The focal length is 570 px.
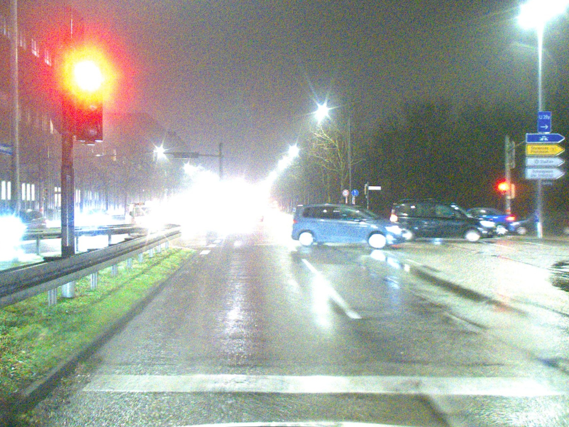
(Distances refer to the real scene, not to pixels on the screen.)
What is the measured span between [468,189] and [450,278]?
45214 millimetres

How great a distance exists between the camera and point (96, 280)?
9.43m

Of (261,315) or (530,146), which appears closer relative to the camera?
(261,315)

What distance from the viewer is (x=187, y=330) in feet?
24.5

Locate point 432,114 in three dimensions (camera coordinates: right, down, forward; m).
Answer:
(17.81, -11.33, 69.61)

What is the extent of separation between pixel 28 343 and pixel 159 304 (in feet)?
12.9

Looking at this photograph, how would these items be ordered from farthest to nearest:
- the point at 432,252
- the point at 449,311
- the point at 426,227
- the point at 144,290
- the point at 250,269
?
the point at 426,227, the point at 432,252, the point at 250,269, the point at 144,290, the point at 449,311

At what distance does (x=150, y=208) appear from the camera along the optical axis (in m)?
32.1

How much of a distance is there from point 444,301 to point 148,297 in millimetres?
4950

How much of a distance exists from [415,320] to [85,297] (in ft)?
15.9

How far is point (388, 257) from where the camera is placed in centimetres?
1856

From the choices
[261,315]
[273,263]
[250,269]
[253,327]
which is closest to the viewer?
[253,327]

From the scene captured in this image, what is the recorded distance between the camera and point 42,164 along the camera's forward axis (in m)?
44.5

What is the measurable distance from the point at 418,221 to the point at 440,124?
48.3 metres

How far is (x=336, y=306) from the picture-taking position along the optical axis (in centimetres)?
916

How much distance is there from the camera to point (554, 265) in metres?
16.0

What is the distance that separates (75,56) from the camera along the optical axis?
28.2ft

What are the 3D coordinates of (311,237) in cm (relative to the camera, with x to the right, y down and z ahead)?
(104, 89, 2213)

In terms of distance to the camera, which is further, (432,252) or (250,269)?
(432,252)

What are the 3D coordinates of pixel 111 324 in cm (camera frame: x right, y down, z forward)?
(-212, 129, 700)

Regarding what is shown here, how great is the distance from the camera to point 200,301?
970 cm

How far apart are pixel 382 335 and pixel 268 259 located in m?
9.74

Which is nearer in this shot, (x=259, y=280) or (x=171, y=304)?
(x=171, y=304)
